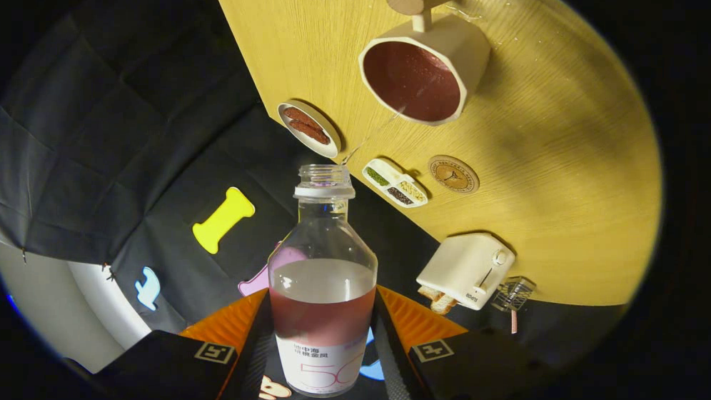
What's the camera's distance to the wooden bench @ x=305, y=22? 249 mm
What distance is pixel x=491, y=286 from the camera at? 369 mm
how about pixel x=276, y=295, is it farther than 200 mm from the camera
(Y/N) N
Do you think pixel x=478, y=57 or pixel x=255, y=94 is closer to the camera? Pixel x=478, y=57
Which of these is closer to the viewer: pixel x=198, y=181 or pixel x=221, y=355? Pixel x=221, y=355
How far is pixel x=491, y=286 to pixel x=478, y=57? 433 mm
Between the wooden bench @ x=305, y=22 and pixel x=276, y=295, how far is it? 395 mm
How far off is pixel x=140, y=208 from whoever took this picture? 799 mm
